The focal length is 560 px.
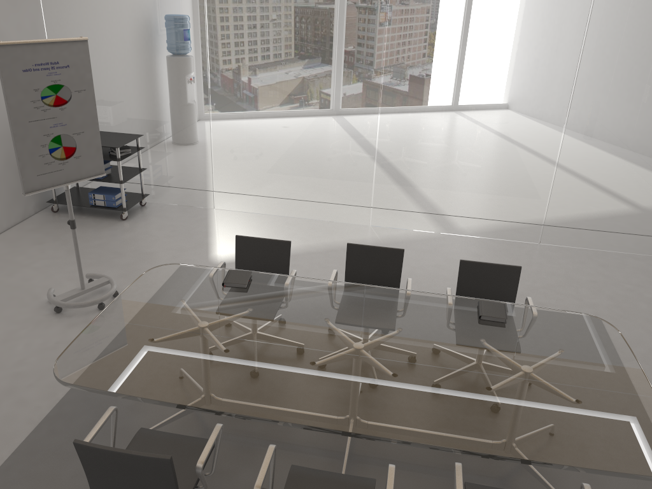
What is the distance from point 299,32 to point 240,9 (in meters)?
0.65

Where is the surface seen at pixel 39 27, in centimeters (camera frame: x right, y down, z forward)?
(-312, -236, 614)

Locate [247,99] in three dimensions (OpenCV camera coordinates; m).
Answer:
(-0.86, -1.58, 6.15)

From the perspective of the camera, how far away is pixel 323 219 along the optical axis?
6584mm

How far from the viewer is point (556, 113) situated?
5.65 metres

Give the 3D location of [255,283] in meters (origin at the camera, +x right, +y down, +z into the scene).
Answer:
(-0.46, 0.26, 3.70)

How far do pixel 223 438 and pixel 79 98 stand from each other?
2708 millimetres

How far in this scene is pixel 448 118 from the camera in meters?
5.86

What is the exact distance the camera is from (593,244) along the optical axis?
20.1 feet

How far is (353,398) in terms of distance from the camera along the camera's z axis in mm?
2719

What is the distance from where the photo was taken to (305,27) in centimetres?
574

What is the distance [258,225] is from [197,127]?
1312mm

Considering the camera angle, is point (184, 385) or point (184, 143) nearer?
point (184, 385)

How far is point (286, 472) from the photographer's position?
126 inches

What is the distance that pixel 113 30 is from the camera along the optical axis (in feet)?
20.0

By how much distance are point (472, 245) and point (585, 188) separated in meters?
1.30

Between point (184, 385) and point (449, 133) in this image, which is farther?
point (449, 133)

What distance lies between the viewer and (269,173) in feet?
21.2

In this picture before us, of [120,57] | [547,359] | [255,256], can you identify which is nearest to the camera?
[547,359]

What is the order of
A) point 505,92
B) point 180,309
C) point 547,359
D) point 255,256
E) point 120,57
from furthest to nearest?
1. point 120,57
2. point 505,92
3. point 255,256
4. point 180,309
5. point 547,359

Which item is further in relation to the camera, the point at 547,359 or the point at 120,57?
the point at 120,57

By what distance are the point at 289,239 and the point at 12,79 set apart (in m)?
3.04

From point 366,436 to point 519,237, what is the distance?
433cm
